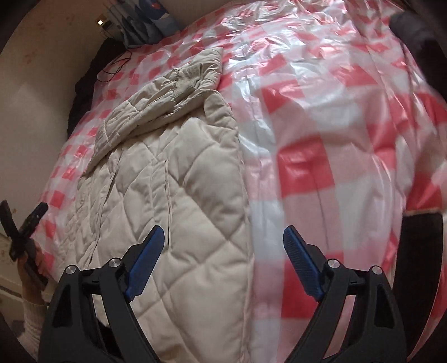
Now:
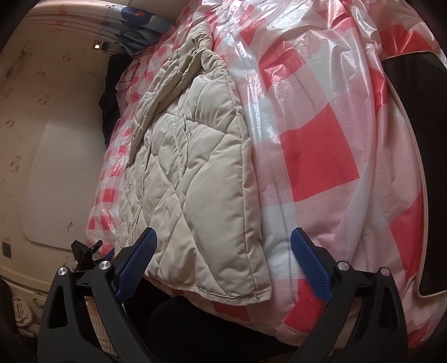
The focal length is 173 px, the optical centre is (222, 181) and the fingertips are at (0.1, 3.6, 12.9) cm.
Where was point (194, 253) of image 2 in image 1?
[182, 348]
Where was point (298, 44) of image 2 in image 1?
[334, 157]
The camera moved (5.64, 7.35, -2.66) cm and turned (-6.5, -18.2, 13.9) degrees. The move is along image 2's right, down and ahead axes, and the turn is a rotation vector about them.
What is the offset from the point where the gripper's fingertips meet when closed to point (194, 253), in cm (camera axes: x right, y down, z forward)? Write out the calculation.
Same point in image 1: (182, 348)
Lens distortion: significant, but it mostly cancels in the depth
Corrected for the turn = (182, 348) rotated by (6.5, 18.2, -13.9) degrees = (274, 313)
Shift in x = 274 − 194 = 80 px
Pixels from centre = 274 − 222 = 52 px
Depth = (focal length × move right − pixels from centre × move ahead) / shift = (173 × 5.64 − 52 × (-2.66)) / 80 = (975.72 − (-138.32)) / 80 = 1114.04 / 80 = 13.9 cm
Right of the camera ≈ -2.4 cm
Down from the camera ≈ 6.2 cm
Offset = (right, down, depth) − fingertips = (-2.4, 6.2, 13.9) − (0.1, 3.6, 12.9) = (-2.5, 2.6, 1.0) cm
Between the fingers? no
